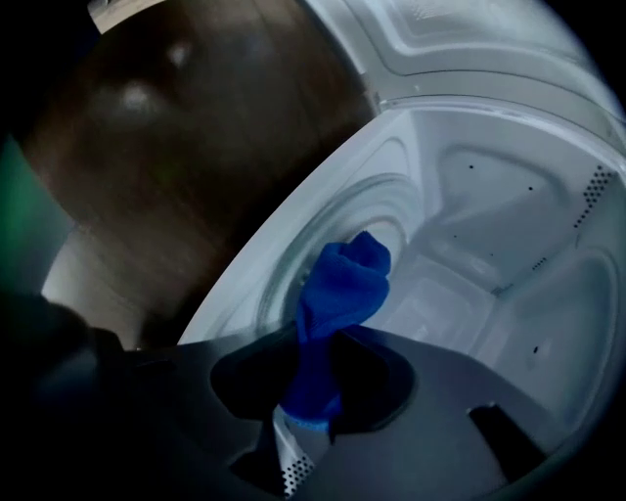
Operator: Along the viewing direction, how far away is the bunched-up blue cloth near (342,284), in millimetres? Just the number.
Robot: 95
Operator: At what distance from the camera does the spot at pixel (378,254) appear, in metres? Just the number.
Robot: 0.101
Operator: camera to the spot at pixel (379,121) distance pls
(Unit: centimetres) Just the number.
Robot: 9.5
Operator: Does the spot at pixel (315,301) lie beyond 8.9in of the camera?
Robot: nope
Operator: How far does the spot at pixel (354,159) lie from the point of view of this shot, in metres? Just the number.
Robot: 0.084
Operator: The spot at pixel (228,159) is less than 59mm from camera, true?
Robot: nope
